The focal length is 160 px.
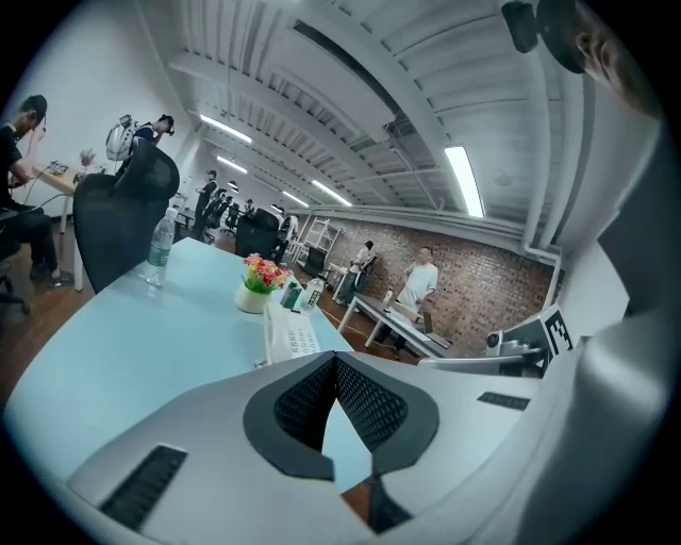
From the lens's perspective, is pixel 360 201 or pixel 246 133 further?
pixel 360 201

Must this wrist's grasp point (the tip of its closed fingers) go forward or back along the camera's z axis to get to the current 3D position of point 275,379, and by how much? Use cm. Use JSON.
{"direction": "back", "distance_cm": 4.3}

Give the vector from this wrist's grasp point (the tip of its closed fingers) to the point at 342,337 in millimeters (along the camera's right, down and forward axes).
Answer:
(7, 229, 532)

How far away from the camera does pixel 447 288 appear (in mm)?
2457

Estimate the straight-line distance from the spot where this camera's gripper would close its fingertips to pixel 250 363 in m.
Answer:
0.328

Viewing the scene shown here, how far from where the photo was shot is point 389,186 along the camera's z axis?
317.3 cm

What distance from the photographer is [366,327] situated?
9.761ft

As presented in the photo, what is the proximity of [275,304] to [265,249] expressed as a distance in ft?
4.061

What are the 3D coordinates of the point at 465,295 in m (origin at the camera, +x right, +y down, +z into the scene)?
(2.063, 0.405, 2.203)

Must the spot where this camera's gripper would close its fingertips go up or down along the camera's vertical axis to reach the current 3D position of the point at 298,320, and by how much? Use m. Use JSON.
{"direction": "down", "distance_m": 0.107}

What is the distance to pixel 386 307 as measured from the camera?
1793mm

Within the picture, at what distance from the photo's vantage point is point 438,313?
8.042 feet

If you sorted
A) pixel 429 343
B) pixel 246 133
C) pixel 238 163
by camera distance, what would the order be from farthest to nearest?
1. pixel 238 163
2. pixel 246 133
3. pixel 429 343

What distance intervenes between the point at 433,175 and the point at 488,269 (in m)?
1.732

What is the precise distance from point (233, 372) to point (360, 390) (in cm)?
33.0

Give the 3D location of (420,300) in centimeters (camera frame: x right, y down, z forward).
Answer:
(113.9, 41.9, 206.4)

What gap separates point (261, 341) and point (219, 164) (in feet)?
19.060

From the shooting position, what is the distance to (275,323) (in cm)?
38.7

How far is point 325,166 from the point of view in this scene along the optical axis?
357.9cm

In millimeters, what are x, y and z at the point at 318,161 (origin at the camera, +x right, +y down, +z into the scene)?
(-481, -2650, 3440)

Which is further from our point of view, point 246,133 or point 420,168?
point 246,133

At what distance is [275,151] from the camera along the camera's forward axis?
313.8cm

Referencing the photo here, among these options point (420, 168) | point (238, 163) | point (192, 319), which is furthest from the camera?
point (238, 163)

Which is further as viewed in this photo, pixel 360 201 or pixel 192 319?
pixel 360 201

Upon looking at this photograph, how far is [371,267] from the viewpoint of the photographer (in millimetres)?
3745

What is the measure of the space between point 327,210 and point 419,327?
487.6 centimetres

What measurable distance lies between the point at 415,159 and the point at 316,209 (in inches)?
160.03
